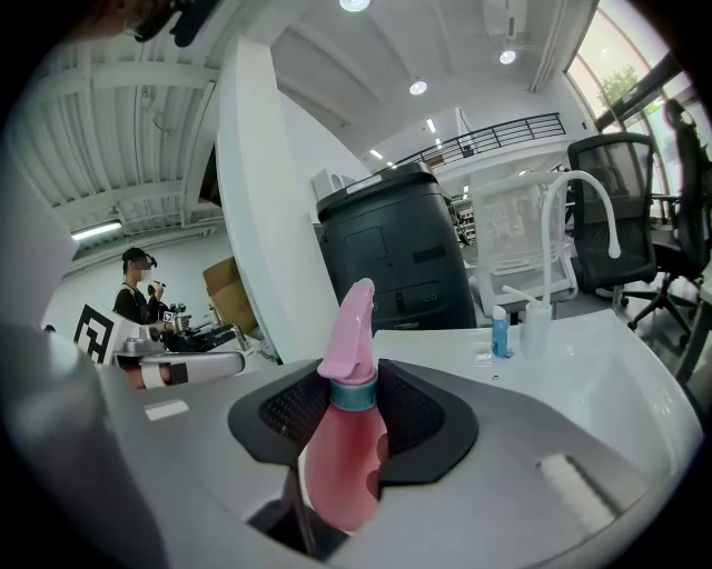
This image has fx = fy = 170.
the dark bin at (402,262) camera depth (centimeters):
60.7
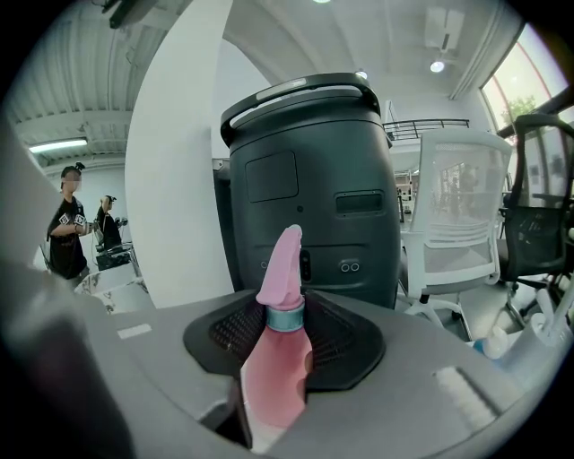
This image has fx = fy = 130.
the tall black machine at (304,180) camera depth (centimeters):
32.3
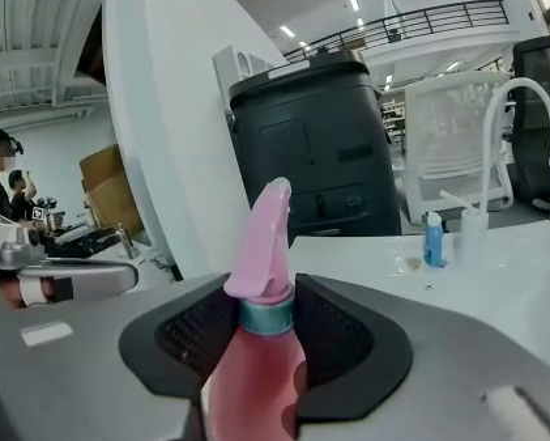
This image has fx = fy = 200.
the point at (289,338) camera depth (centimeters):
11.1
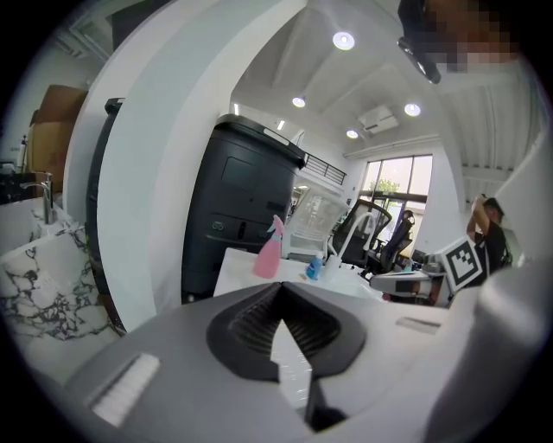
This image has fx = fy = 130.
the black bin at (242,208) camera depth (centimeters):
58.7
